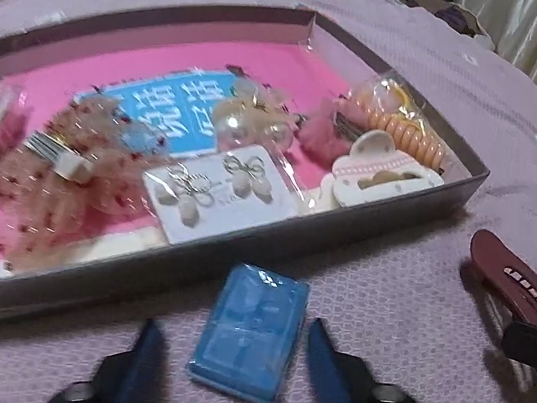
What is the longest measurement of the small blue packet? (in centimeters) 4.5 cm
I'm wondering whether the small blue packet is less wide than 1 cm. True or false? False
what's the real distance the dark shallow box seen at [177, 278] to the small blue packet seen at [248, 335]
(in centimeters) 3.4 cm
